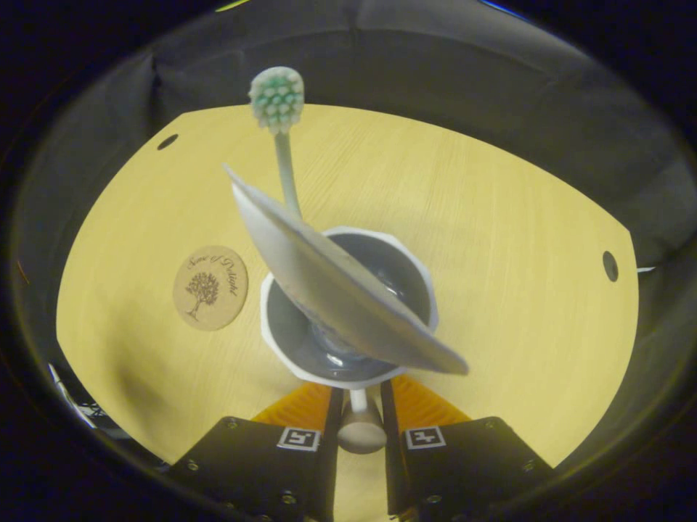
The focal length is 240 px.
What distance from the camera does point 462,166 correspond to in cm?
24.3

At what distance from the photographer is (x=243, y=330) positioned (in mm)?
183

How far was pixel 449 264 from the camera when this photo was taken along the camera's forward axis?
0.642 ft

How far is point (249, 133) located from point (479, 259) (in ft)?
1.213

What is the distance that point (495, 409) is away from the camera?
0.138 m

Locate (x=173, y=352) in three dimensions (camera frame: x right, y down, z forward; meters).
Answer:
(-0.186, 0.106, 0.173)

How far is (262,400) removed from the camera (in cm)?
15.8

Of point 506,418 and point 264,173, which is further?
point 264,173

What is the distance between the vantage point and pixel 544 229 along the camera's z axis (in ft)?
0.667

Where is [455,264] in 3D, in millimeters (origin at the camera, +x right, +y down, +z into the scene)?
(97, 3, 195)

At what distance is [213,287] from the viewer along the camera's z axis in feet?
0.639

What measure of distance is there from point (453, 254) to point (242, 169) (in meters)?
0.270

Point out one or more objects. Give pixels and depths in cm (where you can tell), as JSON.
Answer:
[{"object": "toothbrush", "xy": [284, 162]}, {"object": "cup handle", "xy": [359, 428], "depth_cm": 7.5}]

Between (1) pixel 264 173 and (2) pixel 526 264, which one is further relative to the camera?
(1) pixel 264 173

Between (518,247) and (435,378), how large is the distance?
17.0 cm

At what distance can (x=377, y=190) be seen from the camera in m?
0.231

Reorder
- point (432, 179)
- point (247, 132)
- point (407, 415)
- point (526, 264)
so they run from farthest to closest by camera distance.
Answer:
point (247, 132) → point (432, 179) → point (526, 264) → point (407, 415)

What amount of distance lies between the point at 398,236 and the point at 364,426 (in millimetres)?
175
